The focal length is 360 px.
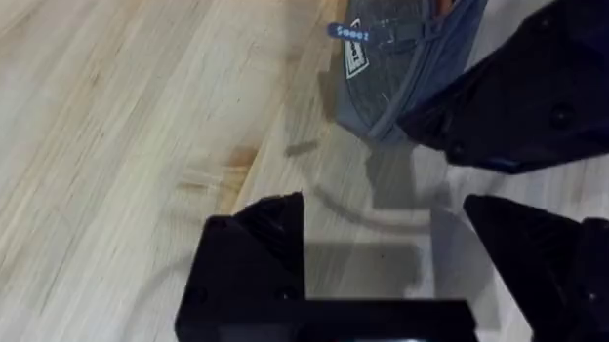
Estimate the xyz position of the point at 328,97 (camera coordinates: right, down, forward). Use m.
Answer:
(0.019, -0.059, 0.287)

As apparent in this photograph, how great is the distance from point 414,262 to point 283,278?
15.3cm

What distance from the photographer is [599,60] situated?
0.09 metres

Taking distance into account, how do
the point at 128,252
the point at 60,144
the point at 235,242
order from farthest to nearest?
the point at 60,144 → the point at 128,252 → the point at 235,242

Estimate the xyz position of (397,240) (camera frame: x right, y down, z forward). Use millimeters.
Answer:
(67, 50, 256)

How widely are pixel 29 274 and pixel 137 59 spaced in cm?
17.8

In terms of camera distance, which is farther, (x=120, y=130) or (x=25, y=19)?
(x=25, y=19)

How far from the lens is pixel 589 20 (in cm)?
9.1

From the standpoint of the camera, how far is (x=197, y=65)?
29.3 centimetres

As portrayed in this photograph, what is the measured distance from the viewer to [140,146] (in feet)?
0.90

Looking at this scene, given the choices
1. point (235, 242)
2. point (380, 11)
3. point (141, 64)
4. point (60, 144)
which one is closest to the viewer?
point (235, 242)

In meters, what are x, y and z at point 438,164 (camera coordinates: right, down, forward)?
(0.103, -0.005, 0.273)

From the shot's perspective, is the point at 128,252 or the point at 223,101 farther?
the point at 223,101

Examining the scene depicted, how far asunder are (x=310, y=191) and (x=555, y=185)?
18.6cm

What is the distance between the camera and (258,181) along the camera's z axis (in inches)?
10.51

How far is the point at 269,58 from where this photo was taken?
0.971 ft

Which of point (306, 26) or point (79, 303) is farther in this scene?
point (306, 26)

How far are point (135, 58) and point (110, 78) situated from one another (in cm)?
2.5

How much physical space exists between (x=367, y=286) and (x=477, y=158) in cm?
15.1

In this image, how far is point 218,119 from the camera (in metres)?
0.28

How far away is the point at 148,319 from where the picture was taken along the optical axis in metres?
0.24

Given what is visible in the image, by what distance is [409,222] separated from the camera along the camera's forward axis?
26.0 cm

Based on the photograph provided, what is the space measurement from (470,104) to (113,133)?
25.4 centimetres
